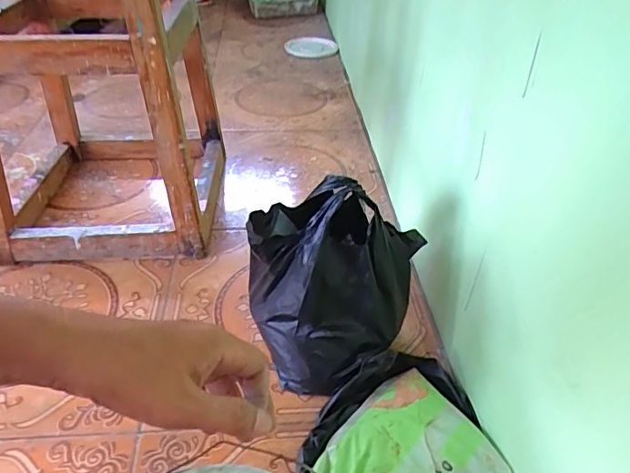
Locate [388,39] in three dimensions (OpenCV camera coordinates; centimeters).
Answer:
(15.4, -41.4, 108.2)

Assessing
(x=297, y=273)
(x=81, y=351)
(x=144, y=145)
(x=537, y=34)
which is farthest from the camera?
(x=144, y=145)

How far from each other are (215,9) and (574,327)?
6.176ft

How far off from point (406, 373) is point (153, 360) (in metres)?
0.442

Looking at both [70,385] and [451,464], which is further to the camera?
[451,464]

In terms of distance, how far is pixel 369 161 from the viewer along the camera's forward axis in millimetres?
1150

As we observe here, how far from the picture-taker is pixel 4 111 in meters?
1.310

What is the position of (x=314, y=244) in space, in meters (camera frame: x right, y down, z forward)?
(-0.001, 0.009, 0.591)

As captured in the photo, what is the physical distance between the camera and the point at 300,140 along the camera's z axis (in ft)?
3.999

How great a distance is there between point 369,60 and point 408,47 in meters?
0.345

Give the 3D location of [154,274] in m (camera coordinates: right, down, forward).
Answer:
(-0.276, 0.065, 0.885)

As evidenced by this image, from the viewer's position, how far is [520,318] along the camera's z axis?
536 millimetres

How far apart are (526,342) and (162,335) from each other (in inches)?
14.88

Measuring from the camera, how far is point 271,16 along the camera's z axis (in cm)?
186.6

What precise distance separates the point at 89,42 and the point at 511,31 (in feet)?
1.767

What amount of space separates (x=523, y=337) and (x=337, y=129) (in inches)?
33.05

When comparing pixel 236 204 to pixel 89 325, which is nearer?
pixel 89 325

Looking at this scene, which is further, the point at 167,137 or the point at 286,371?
the point at 167,137

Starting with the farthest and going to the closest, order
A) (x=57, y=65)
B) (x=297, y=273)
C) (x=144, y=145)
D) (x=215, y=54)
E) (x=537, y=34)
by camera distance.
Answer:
(x=215, y=54) → (x=144, y=145) → (x=57, y=65) → (x=297, y=273) → (x=537, y=34)

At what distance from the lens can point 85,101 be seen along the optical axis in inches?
51.69

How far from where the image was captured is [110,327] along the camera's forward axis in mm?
288

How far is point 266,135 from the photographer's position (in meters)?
1.221

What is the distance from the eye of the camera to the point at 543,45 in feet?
1.564
